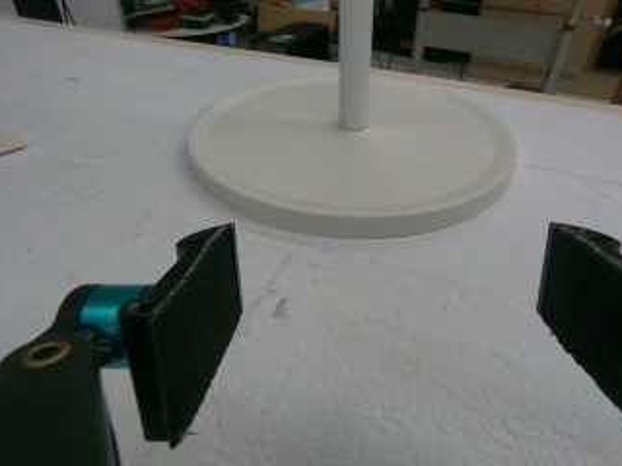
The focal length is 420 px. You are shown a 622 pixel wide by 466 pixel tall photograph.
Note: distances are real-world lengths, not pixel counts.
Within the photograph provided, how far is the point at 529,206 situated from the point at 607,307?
0.16 m

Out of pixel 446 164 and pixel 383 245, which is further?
pixel 446 164

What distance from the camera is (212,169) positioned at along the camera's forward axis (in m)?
0.23

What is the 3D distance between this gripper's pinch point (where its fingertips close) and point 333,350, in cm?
5.4

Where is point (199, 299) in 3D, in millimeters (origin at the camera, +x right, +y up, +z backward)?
(-20, -12, -80)

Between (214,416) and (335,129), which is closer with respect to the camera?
(214,416)

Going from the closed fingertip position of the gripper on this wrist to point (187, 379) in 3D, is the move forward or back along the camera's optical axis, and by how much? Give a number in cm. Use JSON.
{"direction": "back", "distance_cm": 3.7}

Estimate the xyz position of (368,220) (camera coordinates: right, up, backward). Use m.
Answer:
(0.027, 0.006, -0.196)

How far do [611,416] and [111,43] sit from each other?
1.759 ft

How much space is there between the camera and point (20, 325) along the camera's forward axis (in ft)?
0.53

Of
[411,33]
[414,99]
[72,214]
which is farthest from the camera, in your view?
[411,33]

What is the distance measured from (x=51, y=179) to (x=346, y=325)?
0.622 ft

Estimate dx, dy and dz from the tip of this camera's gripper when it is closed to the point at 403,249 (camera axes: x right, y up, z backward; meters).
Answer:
(0.025, -0.001, -0.083)

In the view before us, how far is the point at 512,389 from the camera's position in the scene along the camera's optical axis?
136mm

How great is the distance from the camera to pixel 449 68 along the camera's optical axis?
2.33m

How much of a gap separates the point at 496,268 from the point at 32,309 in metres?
0.19

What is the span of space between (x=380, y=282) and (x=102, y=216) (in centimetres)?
14.0

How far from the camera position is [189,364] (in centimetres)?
7.6

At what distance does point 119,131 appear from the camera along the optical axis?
29.5 cm

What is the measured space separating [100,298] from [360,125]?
0.22m

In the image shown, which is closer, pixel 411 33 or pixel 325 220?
pixel 325 220

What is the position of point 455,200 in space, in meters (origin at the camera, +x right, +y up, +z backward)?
(0.072, 0.016, -0.205)

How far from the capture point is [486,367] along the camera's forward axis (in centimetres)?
14.3

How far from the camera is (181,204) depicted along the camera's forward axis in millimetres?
224

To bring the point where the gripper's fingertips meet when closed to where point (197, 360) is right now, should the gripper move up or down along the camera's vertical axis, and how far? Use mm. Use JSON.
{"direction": "down", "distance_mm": 17}

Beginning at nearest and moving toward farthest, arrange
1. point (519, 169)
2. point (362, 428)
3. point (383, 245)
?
1. point (362, 428)
2. point (383, 245)
3. point (519, 169)

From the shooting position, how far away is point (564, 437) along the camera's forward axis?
0.403 feet
